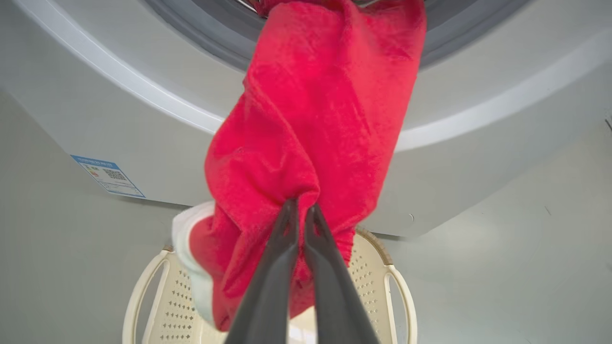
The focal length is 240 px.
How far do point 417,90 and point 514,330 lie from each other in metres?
0.50

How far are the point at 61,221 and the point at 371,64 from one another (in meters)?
0.53

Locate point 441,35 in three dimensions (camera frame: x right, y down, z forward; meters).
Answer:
(0.103, -0.101, 0.177)

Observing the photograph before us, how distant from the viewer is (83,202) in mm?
401

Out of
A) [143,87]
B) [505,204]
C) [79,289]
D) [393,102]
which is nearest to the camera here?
[393,102]

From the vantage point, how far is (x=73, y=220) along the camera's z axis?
38.1cm

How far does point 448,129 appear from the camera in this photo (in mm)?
227

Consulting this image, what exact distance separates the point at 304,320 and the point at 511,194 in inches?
24.34

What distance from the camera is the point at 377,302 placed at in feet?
1.02

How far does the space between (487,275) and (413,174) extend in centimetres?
36.2

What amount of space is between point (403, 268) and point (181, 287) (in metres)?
0.37

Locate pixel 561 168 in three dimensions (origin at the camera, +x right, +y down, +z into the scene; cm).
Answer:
(81.1, 0.4, 71.3)

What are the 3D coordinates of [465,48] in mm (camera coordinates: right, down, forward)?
(119, -89, 172)

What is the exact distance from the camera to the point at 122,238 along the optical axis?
0.38m

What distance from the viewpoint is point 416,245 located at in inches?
18.54

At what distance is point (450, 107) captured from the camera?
216 mm

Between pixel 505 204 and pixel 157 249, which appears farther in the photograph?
pixel 505 204

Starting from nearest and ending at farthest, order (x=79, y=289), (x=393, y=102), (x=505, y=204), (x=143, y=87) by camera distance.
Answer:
(x=393, y=102) → (x=143, y=87) → (x=79, y=289) → (x=505, y=204)

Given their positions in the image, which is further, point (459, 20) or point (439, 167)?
point (439, 167)

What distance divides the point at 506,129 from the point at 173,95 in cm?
32.1

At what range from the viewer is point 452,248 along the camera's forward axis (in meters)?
0.48

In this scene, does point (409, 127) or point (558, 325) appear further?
point (558, 325)

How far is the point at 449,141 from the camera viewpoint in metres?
0.23
